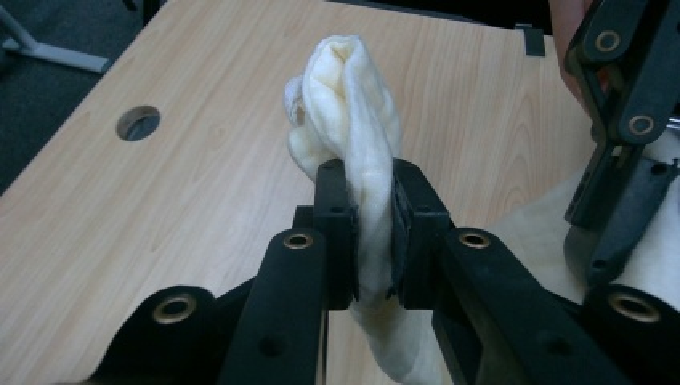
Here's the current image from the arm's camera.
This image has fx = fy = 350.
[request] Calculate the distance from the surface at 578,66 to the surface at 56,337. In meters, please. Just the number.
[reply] 0.387
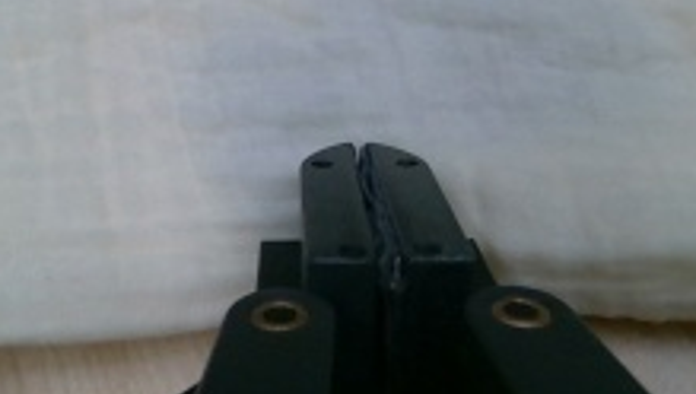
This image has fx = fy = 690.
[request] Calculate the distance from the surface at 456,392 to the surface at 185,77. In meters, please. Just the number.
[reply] 0.068
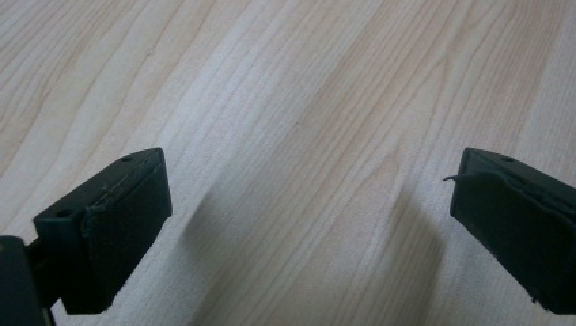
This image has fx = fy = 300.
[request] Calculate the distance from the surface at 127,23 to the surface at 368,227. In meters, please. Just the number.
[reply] 0.140
